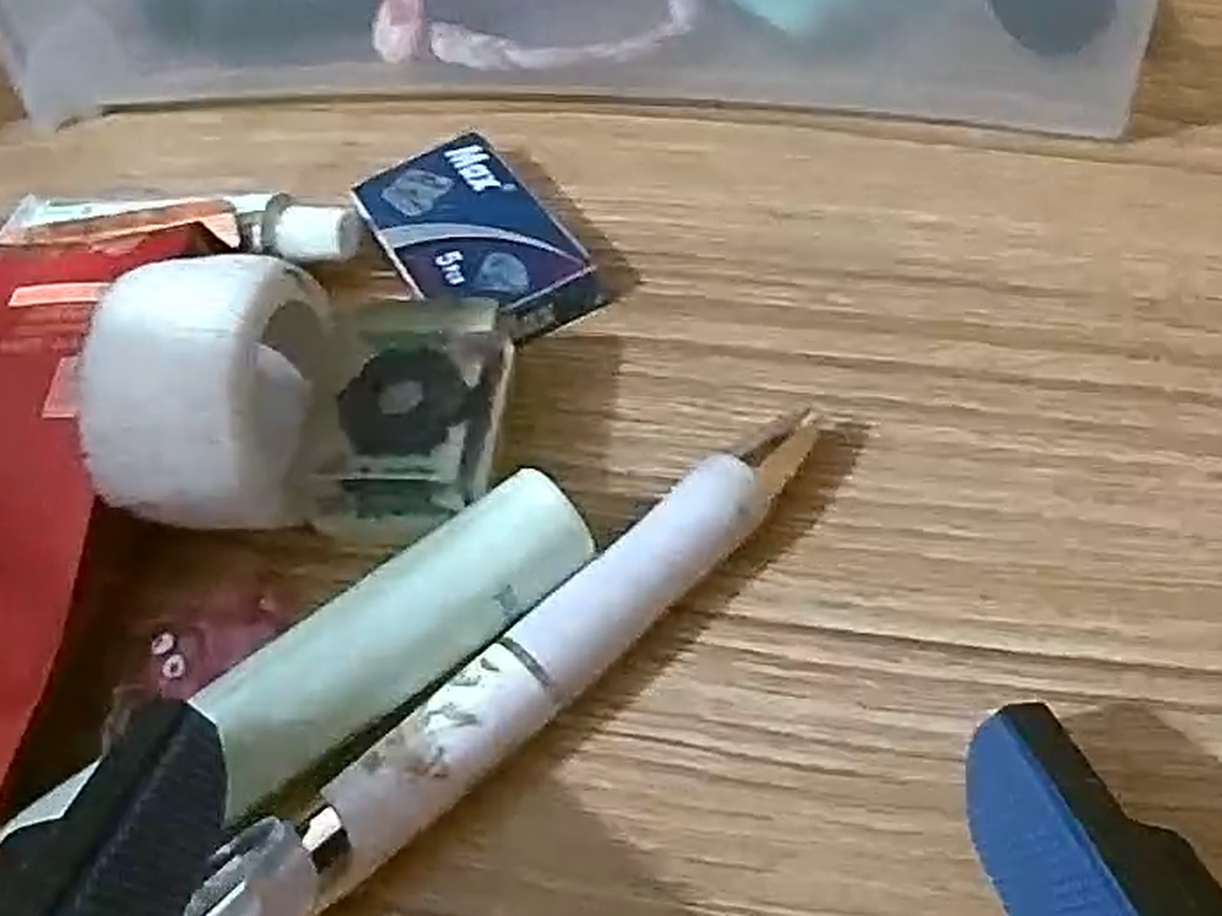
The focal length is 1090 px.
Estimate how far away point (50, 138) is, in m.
0.246
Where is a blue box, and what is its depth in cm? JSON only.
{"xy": [483, 234], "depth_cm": 18.3}
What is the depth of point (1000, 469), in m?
0.149
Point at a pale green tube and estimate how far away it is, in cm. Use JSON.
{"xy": [418, 621], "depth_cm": 13.0}
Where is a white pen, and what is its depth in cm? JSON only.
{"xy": [595, 621], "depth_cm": 13.1}
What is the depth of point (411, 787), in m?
0.121
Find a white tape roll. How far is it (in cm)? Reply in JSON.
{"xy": [200, 388], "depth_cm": 13.3}
